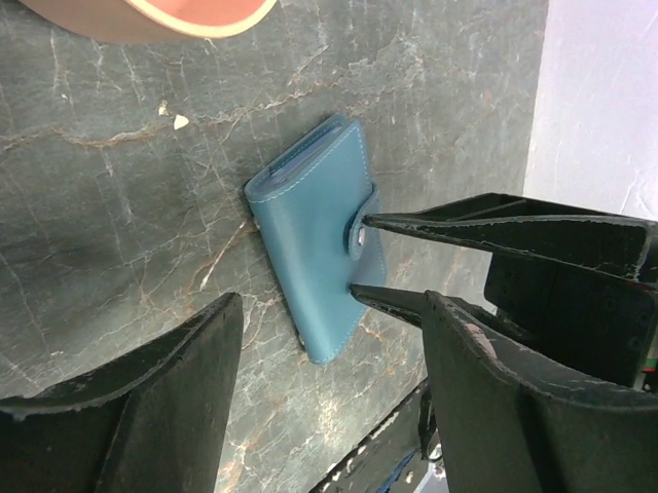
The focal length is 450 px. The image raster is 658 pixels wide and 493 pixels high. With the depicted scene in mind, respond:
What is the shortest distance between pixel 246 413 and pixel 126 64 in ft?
0.501

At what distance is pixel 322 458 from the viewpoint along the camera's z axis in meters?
0.274

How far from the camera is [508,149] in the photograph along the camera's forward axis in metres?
0.552

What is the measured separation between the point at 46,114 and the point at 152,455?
3.67 inches

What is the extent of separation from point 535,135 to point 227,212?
0.642 metres

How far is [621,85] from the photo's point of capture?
2.024 ft

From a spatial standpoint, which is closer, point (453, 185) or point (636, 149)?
point (453, 185)

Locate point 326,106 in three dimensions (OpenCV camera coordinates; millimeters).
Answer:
(-1, -69, 220)

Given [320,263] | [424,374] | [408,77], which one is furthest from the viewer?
[424,374]

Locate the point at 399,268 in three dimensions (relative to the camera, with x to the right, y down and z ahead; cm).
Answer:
(5.2, 1.6, 32.6)

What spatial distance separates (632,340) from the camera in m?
0.163

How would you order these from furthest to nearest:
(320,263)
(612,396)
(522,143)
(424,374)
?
(522,143), (424,374), (320,263), (612,396)

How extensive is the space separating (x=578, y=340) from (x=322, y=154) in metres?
0.135

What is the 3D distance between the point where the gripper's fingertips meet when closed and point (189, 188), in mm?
65

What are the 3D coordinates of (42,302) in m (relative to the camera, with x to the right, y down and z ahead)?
(-0.080, 0.016, 0.125)

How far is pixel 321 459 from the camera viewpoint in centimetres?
27.3

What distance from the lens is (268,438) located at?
22.4 centimetres

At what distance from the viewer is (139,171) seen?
0.143 meters

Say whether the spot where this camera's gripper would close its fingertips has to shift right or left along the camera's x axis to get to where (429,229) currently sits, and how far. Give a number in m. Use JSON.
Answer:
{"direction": "right", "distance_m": 0.046}

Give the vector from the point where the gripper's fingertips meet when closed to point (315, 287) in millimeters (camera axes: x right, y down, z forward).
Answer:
(-7, 0, 58)

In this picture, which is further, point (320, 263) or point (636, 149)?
point (636, 149)

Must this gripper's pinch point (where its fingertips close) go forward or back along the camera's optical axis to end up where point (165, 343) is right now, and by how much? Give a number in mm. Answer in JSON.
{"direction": "back", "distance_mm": 49}

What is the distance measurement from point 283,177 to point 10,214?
9.7 centimetres

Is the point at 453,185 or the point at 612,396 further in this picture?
the point at 453,185

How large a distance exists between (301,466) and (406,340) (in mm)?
142

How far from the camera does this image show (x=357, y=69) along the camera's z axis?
0.781ft

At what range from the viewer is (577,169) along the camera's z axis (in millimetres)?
663
